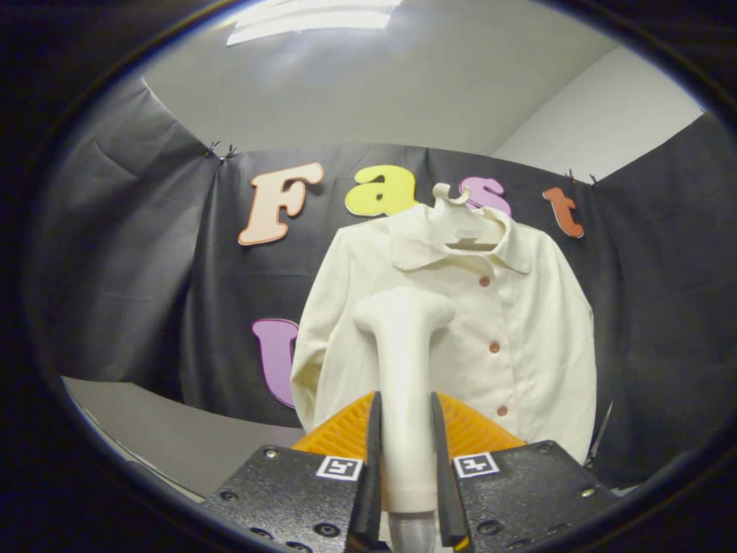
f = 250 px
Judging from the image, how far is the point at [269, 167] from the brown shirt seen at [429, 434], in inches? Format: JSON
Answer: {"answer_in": null}
I'm wondering how far the point at [352, 270] is from the cream shirt seen at [504, 322]. Give it in inches. Format: JSON
Answer: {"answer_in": 8.5}
